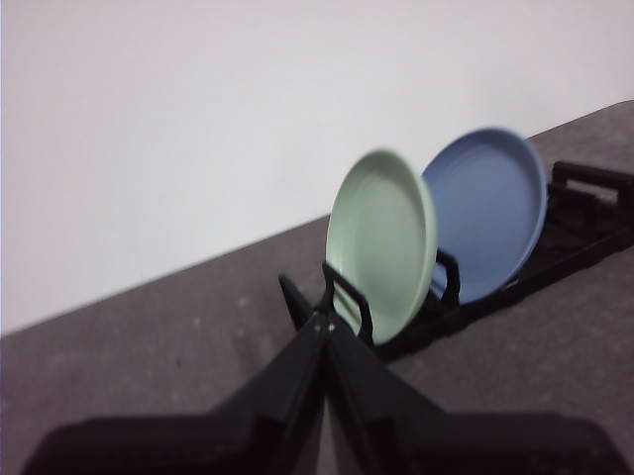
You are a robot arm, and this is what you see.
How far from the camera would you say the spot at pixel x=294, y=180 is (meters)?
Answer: 0.788
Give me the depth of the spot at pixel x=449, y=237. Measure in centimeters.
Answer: 51.5
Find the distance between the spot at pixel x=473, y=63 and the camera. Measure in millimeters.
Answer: 840
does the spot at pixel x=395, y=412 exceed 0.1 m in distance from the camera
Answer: no
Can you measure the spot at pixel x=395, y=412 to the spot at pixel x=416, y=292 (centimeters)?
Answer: 31.8
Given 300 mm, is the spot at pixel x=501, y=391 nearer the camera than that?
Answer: no
